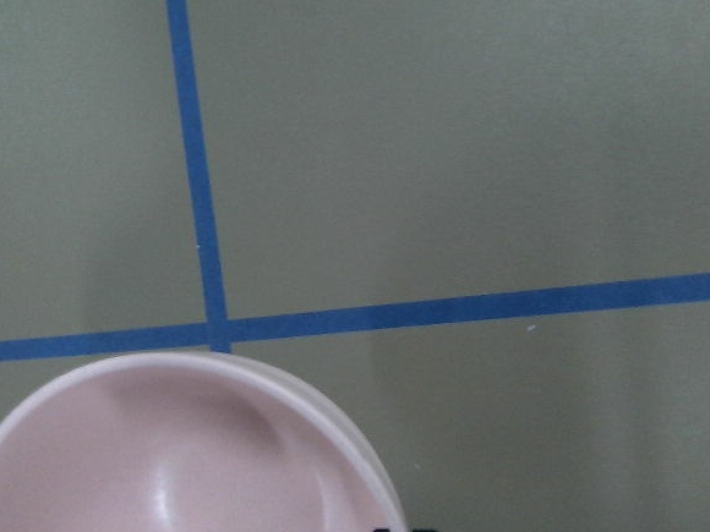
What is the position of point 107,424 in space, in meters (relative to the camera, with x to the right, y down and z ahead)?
(-0.085, 0.055, 0.195)

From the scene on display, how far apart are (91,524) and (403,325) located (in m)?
0.135

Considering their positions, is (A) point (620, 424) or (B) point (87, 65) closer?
(A) point (620, 424)

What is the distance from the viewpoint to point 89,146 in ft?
0.887

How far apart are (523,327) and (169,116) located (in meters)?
0.183

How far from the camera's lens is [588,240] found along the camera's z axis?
0.220 meters

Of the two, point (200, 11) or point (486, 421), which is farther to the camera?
point (200, 11)

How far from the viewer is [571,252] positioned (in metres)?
0.221

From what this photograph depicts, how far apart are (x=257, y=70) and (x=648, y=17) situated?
0.160 meters

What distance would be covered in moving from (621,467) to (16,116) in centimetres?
31.7

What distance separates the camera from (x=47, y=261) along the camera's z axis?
27.7 cm

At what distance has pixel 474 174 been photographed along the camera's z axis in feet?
0.752

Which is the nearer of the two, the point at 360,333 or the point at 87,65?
the point at 360,333

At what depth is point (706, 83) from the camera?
0.210 m

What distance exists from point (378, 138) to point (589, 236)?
0.094m

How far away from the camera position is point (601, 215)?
21.8 centimetres

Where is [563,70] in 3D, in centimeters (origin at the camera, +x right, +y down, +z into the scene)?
(8.2, -7.7, 22.1)

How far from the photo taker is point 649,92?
214mm

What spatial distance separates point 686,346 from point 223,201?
198 mm

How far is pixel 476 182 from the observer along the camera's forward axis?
0.229m

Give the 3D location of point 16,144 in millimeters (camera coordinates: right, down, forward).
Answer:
(-169, -60, 280)
